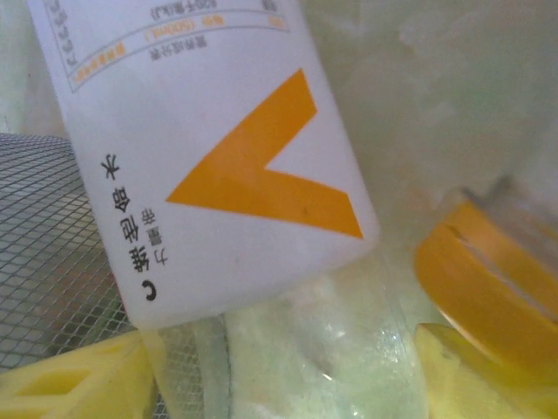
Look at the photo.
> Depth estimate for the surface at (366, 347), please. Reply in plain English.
Somewhere near 4.4 inches.
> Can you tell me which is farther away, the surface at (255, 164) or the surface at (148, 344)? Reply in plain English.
My answer is the surface at (148, 344).
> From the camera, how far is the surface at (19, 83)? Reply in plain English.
I'd estimate 8.5 inches.
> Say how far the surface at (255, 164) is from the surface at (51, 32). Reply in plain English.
About 1.9 inches.
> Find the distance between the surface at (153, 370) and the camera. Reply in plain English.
That's 3.4 inches.
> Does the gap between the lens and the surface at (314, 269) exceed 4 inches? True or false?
false
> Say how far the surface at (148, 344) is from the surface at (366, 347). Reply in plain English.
approx 2.7 inches
